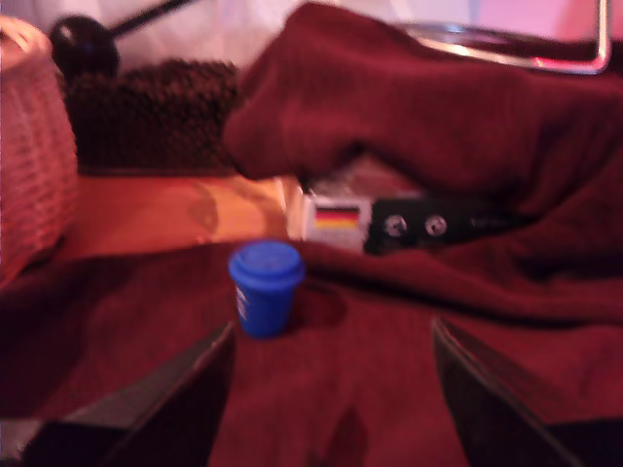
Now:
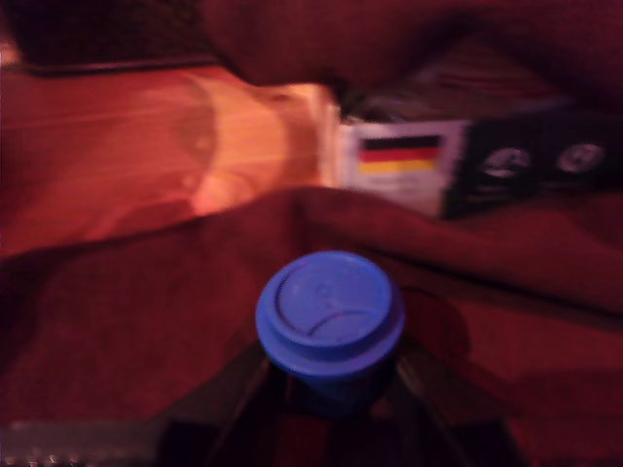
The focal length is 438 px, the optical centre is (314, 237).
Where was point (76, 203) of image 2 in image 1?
[123, 249]
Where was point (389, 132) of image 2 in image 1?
[331, 204]
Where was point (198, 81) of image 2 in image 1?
[202, 185]
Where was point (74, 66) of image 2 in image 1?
[114, 170]
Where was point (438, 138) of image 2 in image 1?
[358, 209]
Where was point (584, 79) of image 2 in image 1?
[419, 176]
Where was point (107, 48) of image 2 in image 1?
[141, 160]
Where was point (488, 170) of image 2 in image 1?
[385, 230]
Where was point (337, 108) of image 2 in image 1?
[301, 191]
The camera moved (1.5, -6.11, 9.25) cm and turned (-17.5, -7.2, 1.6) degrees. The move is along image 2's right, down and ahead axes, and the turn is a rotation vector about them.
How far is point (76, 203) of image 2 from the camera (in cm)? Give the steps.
In image 1: (123, 249)
Lens distortion: small
Corrected for the turn = (123, 249) rotated by (17.5, 7.2, -1.6) degrees = (179, 119)
Disparity in x = 179 - 76 = 103 px
Pixels from centre = 179 - 314 = -135 px
Depth = (focal length * move right - pixels from centre * move ahead) / disparity = (438 * 1.5 - (-135) * 9.25) / 103 = (657 - (-1248.75)) / 103 = 1905.75 / 103 = 18.5 cm
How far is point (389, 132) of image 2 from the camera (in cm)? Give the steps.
In image 1: (331, 204)
Lens distortion: small
Corrected for the turn = (331, 204) rotated by (17.5, 7.2, -1.6) degrees = (388, 59)
Disparity in y = 59 - 132 = -73 px
Pixels from centre = 59 - 237 = -178 px
Depth = (focal length * move down - pixels from centre * move ahead) / disparity = (438 * (-6.11) - (-178) * 9.25) / (-73) = (-2676.18 - (-1646.5)) / (-73) = -1029.68 / (-73) = 14.1 cm
